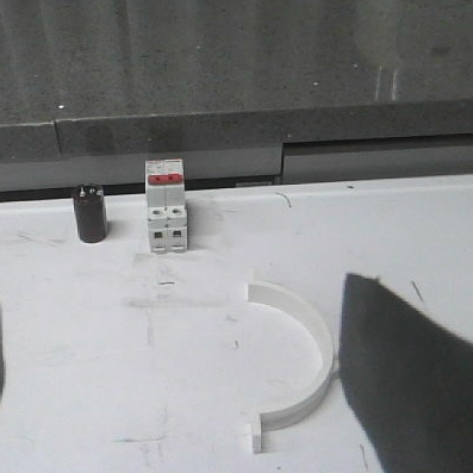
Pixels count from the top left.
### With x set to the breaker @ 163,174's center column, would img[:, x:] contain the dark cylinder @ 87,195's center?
no

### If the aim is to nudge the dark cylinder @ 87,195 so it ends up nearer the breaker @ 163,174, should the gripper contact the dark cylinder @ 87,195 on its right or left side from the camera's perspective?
left

